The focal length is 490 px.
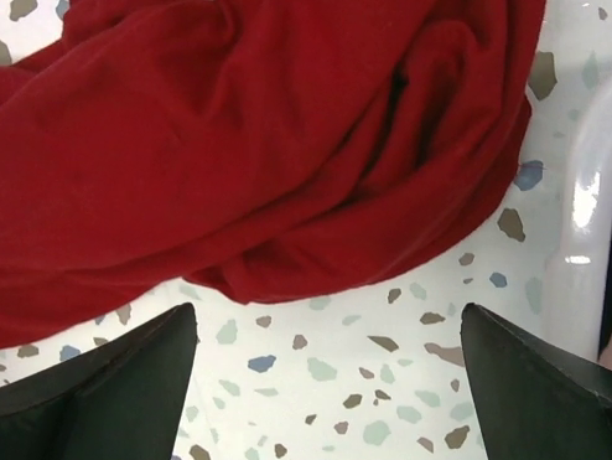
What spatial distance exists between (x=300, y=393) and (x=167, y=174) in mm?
161

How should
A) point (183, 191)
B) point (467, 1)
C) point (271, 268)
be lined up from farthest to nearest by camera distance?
point (271, 268), point (183, 191), point (467, 1)

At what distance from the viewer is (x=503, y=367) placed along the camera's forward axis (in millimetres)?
111

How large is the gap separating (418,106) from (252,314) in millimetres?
159

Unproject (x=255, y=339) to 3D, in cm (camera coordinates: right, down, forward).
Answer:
(-3.0, 6.6, 29.5)

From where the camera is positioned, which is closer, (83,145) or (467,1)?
(467,1)

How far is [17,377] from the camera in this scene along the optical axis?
1.144 ft

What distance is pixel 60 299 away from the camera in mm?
301

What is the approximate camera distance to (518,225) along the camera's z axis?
23.9 cm

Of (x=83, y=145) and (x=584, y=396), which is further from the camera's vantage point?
(x=83, y=145)

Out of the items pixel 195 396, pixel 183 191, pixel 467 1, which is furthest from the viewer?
pixel 195 396

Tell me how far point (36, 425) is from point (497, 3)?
19.3 cm

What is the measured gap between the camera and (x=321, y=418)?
1.001 ft

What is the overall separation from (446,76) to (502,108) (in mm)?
25

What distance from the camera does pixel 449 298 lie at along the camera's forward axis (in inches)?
10.24

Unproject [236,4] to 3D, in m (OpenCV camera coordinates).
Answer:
(-0.029, -0.093, 0.207)

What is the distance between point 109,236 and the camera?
24.8 cm

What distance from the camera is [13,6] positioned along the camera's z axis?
0.26 meters

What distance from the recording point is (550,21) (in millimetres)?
209

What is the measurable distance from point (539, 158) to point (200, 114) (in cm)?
15.6

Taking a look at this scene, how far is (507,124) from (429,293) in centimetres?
10.5

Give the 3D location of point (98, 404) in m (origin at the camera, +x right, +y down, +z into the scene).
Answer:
(-0.038, 0.032, 0.088)

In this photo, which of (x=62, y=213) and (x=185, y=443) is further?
(x=185, y=443)
